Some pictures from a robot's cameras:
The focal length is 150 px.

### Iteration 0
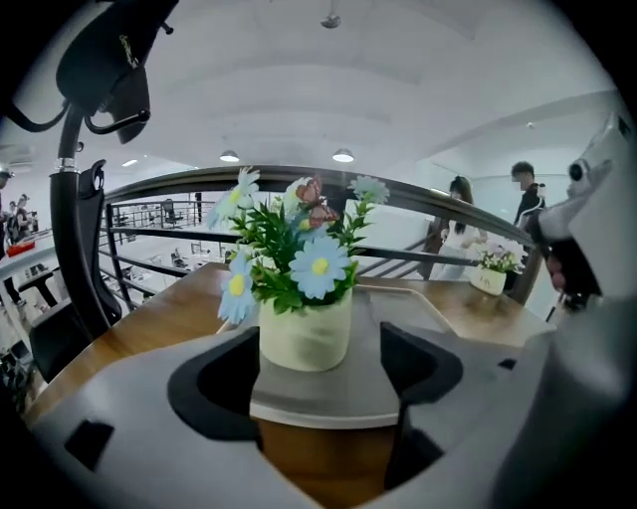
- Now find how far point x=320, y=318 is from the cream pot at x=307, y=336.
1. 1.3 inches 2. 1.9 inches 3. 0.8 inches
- 3
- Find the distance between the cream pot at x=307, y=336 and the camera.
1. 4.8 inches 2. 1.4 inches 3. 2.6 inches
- 1
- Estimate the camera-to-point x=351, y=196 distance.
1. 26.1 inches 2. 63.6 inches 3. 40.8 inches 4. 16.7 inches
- 4

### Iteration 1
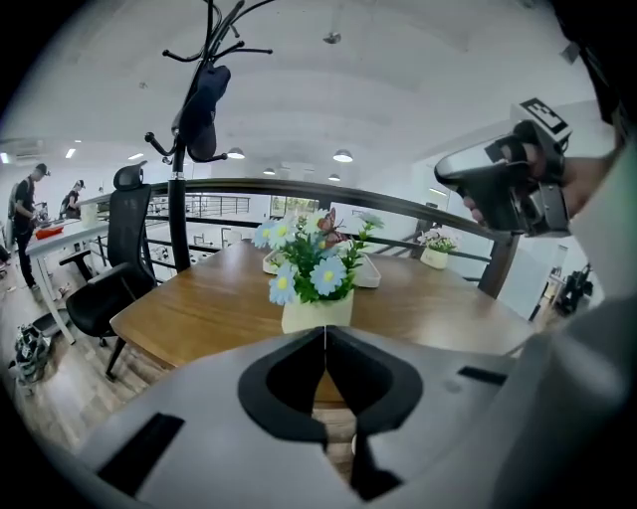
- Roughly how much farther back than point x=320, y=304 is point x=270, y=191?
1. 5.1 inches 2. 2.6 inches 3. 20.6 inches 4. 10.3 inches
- 3
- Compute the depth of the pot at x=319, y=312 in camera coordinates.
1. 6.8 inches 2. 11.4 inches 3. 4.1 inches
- 1
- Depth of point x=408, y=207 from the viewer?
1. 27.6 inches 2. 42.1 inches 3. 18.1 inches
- 1
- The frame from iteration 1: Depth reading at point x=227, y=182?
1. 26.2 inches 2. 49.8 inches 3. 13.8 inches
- 1
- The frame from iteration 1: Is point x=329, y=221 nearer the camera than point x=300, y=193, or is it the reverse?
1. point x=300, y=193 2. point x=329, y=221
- 2
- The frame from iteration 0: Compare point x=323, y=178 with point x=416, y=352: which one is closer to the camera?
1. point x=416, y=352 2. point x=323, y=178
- 1
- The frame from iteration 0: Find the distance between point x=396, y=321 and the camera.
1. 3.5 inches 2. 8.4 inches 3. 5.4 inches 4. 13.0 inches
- 2
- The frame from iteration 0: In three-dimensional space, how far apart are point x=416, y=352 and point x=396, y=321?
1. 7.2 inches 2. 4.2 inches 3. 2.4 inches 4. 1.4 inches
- 1
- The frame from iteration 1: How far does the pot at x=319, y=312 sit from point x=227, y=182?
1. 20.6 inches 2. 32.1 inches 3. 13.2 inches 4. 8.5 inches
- 2
